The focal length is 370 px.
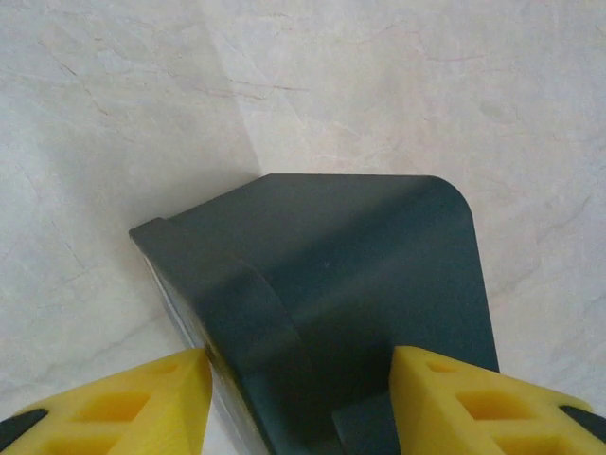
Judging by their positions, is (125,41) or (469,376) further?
(125,41)

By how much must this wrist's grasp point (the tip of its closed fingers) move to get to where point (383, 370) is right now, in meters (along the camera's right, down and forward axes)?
(0.021, 0.001, 0.002)

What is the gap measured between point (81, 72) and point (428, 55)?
0.204m

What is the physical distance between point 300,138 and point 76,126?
0.359ft

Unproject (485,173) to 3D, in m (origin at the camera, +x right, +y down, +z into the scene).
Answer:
(0.146, -0.043, 0.288)

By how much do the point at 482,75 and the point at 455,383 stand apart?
0.874ft

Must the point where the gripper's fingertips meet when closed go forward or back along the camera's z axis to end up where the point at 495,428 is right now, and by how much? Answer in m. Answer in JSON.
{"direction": "back", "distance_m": 0.035}

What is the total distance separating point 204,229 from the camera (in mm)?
133

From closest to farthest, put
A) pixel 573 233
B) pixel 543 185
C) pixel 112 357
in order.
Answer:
pixel 112 357 → pixel 543 185 → pixel 573 233

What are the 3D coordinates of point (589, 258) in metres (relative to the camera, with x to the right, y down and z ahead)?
(0.309, 0.031, 0.389)

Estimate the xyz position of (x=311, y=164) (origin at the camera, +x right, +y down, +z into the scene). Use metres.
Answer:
(0.008, -0.037, 0.215)

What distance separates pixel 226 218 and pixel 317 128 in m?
0.099

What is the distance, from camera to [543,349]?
373 millimetres

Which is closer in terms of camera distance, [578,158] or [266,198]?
[266,198]

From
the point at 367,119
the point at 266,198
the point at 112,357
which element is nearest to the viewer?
the point at 266,198

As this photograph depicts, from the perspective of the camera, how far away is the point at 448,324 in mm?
102

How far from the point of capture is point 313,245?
8.9cm

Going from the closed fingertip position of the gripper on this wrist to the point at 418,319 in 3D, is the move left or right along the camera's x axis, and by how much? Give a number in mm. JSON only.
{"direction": "right", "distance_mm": 30}

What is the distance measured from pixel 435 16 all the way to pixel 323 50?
0.301 feet

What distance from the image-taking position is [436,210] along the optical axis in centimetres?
9.4

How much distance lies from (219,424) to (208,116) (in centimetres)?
17.0

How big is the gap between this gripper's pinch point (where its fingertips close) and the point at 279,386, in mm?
14

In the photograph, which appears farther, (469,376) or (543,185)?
(543,185)

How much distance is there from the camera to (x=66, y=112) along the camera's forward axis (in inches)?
6.12

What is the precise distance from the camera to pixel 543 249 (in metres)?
0.344

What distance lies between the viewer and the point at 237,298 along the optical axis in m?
0.078

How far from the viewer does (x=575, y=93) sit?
331 mm
